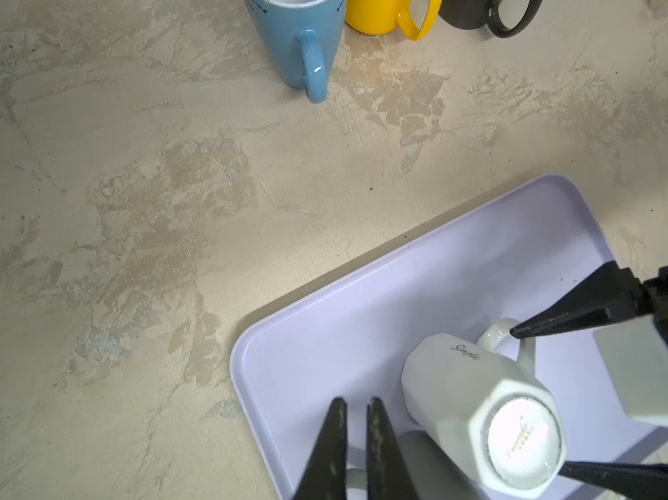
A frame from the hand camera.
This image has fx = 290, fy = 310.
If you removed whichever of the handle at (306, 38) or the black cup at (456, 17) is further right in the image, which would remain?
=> The handle.
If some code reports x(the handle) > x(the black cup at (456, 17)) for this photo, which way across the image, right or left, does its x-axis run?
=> Left.
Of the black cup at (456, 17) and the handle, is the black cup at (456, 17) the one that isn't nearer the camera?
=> Yes.
